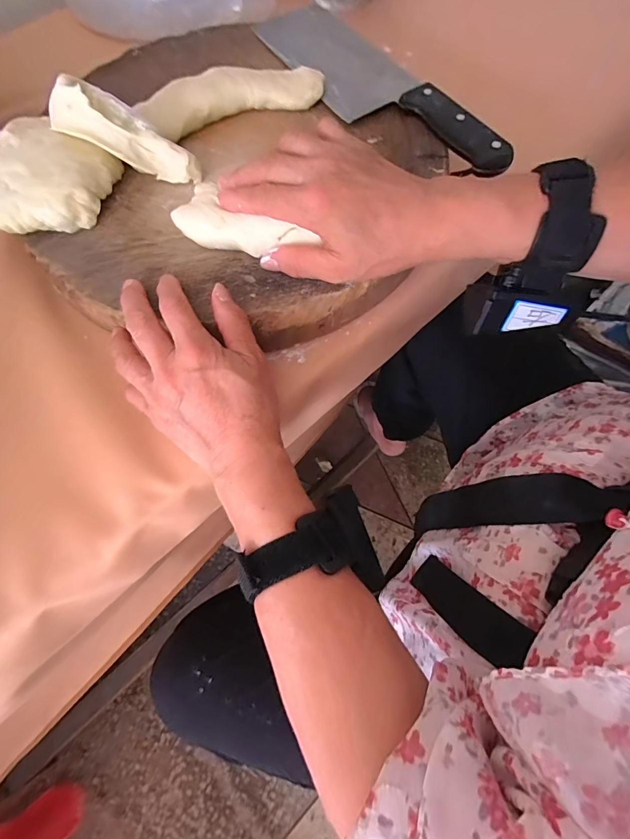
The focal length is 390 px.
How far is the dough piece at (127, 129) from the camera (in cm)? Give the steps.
Opposite edges: (50, 95), (200, 169)
Physical size across the line of sight ≈ 12.7 cm
Size in the image = √((200 − 50)² + (169 − 95)²) = 167 px
Depth = focal length × physical size / size in the image = 390 × 12.7 / 167 = 29.7 cm
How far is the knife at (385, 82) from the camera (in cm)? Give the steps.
Opposite edges: (271, 19), (493, 177)
Physical size across the line of sight ≈ 23.6 cm
Size in the image = √((493 − 271)² + (177 − 19)²) = 272 px
Depth = focal length × physical size / size in the image = 390 × 23.6 / 272 = 33.8 cm
